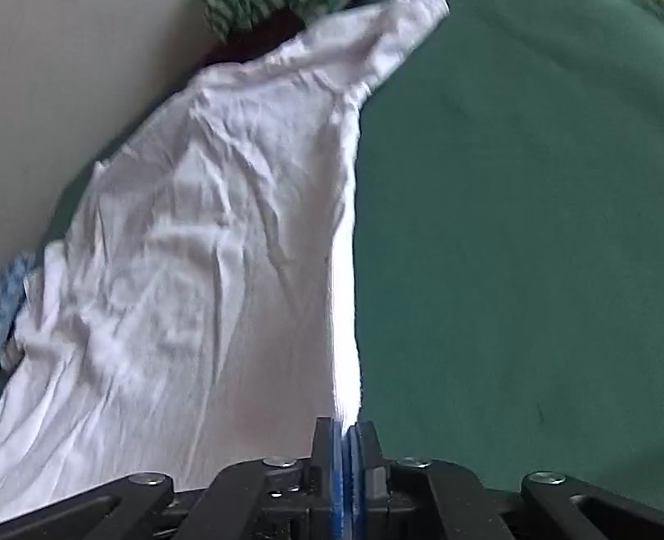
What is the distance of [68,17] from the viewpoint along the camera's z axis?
2.610 ft

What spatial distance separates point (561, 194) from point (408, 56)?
224 mm

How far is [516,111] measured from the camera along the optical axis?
1.128ft

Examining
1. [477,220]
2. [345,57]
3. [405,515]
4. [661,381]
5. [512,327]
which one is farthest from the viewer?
[345,57]

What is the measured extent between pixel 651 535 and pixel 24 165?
108.3cm

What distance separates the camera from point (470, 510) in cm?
8.0

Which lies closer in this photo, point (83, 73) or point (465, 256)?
point (465, 256)

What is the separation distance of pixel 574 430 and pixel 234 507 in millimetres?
178

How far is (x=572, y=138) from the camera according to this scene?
0.304m

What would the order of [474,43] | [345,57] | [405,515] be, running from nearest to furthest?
1. [405,515]
2. [474,43]
3. [345,57]

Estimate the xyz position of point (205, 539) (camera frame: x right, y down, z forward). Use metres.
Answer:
(-0.016, 0.035, 0.071)

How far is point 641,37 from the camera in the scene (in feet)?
1.004

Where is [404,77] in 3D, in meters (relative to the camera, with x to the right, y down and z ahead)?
(0.055, -0.148, 0.446)

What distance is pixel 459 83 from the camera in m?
0.397

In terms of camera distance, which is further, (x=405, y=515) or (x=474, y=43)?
(x=474, y=43)

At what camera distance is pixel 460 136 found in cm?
36.5

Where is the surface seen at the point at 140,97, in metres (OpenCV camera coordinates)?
(-0.304, -0.275, 0.902)

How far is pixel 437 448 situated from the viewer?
0.840 feet

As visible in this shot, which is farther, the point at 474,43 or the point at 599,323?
the point at 474,43

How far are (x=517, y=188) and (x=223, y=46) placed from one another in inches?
21.48

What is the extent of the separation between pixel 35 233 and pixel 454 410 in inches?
39.79

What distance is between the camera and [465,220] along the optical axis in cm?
32.3

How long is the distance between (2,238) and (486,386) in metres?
1.067
